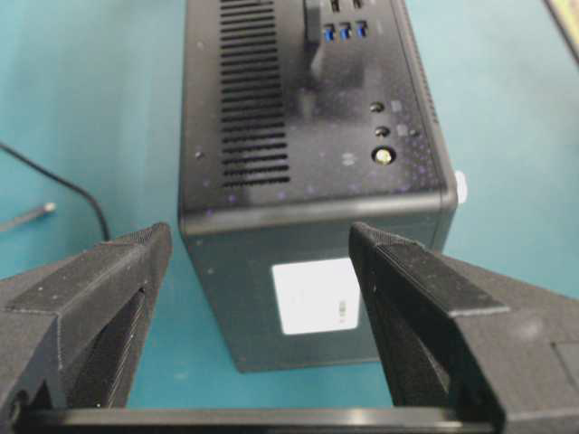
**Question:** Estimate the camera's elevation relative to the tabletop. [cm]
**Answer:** 39.5 cm.

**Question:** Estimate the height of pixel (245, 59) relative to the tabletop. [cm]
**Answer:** 20.2 cm.

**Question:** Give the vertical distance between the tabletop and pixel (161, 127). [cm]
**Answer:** 0.0 cm.

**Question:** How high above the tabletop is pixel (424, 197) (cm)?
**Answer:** 19.8 cm.

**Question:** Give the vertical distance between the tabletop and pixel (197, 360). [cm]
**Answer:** 0.0 cm.

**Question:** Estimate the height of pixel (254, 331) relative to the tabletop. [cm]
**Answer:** 8.1 cm.

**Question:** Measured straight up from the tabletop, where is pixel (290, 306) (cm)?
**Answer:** 11.2 cm.

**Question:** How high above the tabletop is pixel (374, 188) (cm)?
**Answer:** 20.0 cm.

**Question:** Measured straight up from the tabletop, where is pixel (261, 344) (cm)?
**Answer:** 5.9 cm.

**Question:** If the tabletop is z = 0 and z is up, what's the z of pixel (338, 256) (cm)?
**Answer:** 16.2 cm.

